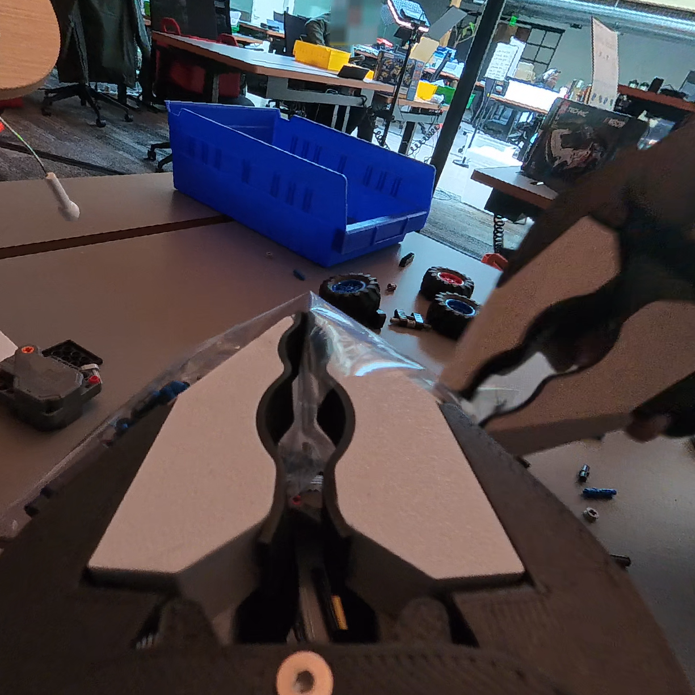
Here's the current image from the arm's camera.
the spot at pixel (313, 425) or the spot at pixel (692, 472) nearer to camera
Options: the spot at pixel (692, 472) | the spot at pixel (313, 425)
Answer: the spot at pixel (313, 425)
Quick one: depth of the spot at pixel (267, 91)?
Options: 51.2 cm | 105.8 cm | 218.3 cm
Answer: 218.3 cm
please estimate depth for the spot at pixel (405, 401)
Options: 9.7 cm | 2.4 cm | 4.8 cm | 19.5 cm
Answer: 9.7 cm
